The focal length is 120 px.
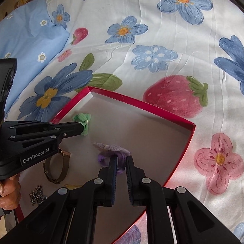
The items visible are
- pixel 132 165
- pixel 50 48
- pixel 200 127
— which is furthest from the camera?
pixel 50 48

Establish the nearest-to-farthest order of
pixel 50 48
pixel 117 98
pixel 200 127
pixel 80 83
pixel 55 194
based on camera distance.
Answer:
pixel 55 194, pixel 200 127, pixel 117 98, pixel 80 83, pixel 50 48

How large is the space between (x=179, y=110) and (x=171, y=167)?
0.292ft

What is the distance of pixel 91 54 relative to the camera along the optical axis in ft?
1.04

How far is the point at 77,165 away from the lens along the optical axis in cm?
15.2

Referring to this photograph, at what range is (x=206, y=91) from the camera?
0.16 metres

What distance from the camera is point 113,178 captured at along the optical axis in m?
0.08

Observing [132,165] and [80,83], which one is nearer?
[132,165]

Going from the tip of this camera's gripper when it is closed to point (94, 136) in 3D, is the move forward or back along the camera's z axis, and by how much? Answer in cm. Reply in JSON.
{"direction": "forward", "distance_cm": 4.9}

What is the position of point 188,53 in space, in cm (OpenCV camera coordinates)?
(16.7, -17.2, 21.6)

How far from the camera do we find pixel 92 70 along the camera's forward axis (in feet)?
0.92

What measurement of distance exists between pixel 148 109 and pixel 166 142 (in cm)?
5.2

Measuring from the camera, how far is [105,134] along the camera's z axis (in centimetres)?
17.3

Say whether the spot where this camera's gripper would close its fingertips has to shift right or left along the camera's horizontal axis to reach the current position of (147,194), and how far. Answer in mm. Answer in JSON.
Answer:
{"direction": "right", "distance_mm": 20}

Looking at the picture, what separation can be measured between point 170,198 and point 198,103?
152 millimetres

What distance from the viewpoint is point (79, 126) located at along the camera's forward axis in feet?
0.56

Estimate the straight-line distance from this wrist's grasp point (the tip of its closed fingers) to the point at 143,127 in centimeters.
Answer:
6.1

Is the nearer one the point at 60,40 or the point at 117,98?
the point at 117,98

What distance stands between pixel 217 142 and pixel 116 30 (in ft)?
1.36

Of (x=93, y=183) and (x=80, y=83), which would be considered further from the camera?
(x=80, y=83)

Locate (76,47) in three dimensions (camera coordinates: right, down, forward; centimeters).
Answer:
(-18.4, -31.1, 38.0)

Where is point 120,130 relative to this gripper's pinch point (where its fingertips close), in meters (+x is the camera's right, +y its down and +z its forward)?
(0.000, -0.031, 0.043)

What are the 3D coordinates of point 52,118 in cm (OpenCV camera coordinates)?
(-15.1, -0.9, 21.8)

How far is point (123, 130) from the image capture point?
16.8 centimetres

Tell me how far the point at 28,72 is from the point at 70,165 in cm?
49.6

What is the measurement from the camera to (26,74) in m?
0.36

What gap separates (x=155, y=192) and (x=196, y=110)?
0.14 m
